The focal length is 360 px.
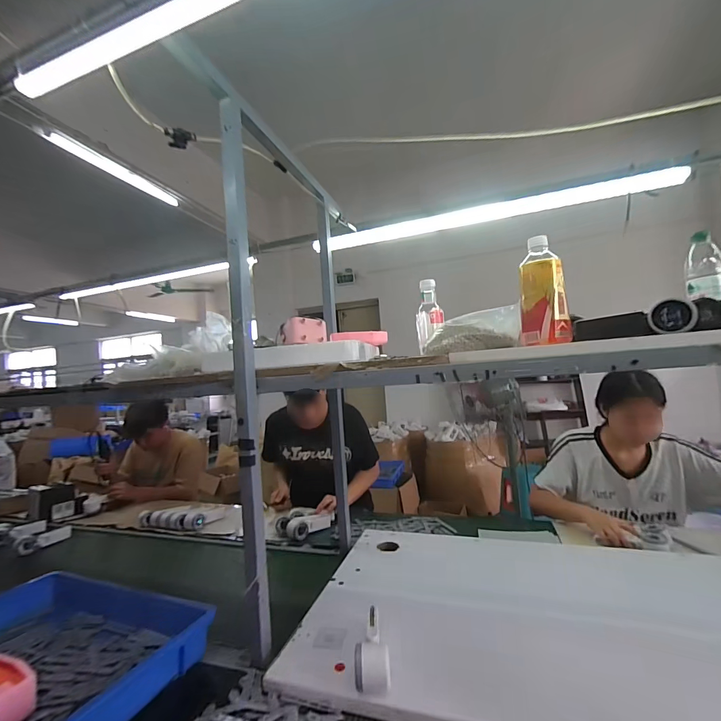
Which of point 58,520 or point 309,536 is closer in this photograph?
point 309,536

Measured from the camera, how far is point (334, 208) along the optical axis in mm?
1152

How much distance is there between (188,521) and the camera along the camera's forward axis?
1.331 m

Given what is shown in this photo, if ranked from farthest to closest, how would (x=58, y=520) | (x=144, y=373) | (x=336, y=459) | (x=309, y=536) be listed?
(x=58, y=520)
(x=309, y=536)
(x=336, y=459)
(x=144, y=373)

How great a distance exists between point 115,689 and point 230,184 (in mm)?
872

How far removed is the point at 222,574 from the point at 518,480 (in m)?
1.354

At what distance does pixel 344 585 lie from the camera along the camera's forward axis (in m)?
0.831

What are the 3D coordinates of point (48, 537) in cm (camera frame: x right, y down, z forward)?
(-119.9, 68.0, 138.0)

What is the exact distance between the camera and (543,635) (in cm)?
64.9

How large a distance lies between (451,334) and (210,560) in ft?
4.163

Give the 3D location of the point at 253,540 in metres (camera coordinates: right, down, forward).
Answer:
(-0.195, 0.329, 0.656)

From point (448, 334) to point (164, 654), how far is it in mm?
733

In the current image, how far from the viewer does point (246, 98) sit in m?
0.740

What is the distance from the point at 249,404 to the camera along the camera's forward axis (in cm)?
68.5

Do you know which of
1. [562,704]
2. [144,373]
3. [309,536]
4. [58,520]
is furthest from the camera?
[58,520]

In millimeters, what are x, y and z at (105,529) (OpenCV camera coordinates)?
(-981, 649, 1384)

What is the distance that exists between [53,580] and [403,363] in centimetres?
105.4

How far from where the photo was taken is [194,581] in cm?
129.6

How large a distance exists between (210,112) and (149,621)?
1138 millimetres

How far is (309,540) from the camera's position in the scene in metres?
1.160

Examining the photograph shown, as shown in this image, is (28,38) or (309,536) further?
(309,536)

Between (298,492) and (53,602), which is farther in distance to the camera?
(298,492)

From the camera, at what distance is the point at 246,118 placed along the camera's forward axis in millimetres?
775
